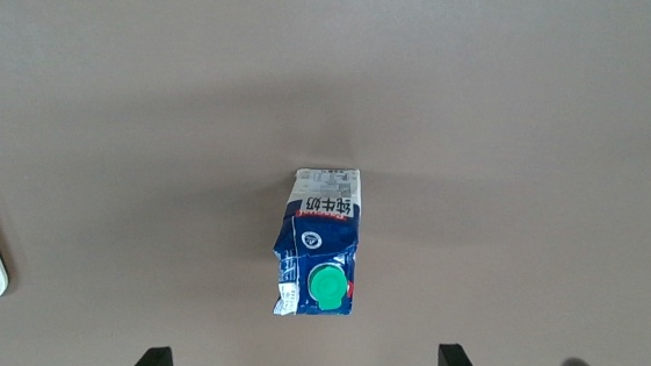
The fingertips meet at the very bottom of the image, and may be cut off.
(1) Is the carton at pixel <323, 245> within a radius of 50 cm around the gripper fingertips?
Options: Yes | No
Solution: Yes
